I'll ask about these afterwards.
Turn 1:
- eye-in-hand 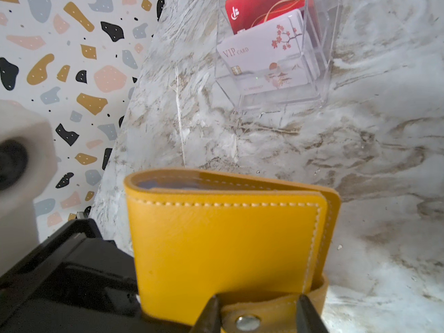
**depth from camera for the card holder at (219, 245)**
Seen from the camera, the card holder at (219, 245) lies at a depth of 80 mm.

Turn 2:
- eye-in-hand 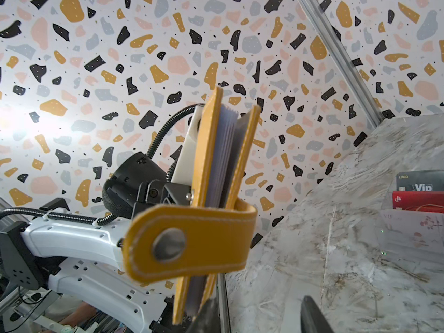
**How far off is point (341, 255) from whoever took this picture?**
The distance from the camera to point (341, 255) comes out to 409 mm.

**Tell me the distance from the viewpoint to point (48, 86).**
Point (48, 86) sits 723 mm from the camera.

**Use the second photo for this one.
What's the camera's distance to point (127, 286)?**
As far as I can tell, point (127, 286) is 452 mm from the camera.

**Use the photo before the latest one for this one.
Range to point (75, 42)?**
Measured from the camera, point (75, 42) is 525 mm away.

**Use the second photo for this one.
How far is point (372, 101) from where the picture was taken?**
The camera is separated from point (372, 101) by 704 mm.

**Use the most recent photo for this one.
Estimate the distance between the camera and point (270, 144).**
The depth at point (270, 144) is 749 mm.

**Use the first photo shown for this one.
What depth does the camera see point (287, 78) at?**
The z-distance from the camera to point (287, 78) is 209 mm.

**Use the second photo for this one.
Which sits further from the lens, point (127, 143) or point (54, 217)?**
Of point (54, 217) and point (127, 143), the one farther from the camera is point (127, 143).

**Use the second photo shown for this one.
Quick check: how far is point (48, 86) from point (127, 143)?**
The distance of point (48, 86) from point (127, 143) is about 236 mm.

